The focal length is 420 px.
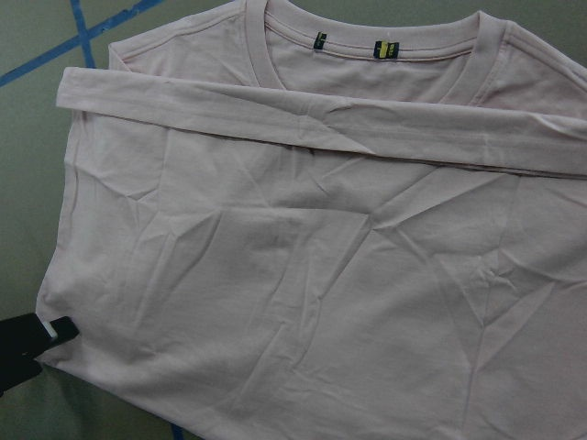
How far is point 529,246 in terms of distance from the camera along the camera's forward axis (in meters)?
0.28

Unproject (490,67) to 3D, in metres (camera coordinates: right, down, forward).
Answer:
(0.131, -0.101, 0.284)

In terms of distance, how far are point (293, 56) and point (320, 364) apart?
237mm

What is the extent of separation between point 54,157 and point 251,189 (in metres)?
0.21

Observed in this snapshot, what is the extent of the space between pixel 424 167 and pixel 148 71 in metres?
0.24

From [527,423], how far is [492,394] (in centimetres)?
2.8

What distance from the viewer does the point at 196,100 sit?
35.0 cm

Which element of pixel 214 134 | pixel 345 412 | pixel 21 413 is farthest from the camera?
pixel 21 413

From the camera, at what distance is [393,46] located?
30.3cm

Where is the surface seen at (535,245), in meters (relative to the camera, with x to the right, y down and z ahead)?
(0.157, 0.017, 0.276)

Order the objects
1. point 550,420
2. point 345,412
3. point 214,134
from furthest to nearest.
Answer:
point 214,134
point 345,412
point 550,420

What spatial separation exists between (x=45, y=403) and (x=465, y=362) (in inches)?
15.27

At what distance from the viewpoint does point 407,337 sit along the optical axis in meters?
0.30

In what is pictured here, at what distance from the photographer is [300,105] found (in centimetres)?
32.4

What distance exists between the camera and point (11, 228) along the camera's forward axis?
423 mm

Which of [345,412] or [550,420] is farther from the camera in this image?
[345,412]

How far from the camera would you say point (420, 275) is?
300 mm

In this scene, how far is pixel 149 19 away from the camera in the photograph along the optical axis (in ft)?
1.20

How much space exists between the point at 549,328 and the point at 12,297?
472mm

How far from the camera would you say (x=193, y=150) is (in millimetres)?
354

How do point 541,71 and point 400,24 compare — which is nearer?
point 541,71

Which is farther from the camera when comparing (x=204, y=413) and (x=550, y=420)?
(x=204, y=413)

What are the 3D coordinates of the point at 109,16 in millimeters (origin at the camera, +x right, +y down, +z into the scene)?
(-166, -181, 379)
